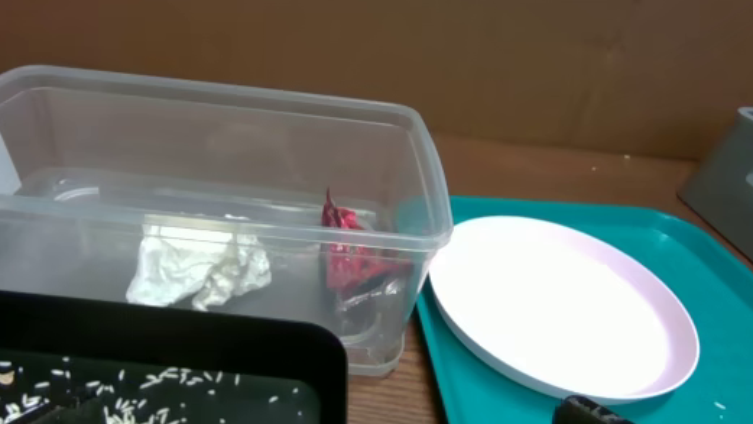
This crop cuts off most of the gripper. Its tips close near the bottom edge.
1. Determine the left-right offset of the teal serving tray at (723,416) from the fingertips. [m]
0.249m to the right
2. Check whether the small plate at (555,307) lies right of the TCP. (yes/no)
Yes
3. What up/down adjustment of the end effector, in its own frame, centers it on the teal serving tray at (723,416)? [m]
0.152m down
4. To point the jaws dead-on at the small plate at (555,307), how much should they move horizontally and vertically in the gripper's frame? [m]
0.169m to the right, 0.123m down
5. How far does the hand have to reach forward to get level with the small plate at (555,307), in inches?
8.9in
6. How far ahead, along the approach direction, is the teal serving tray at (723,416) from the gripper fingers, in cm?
14.8cm
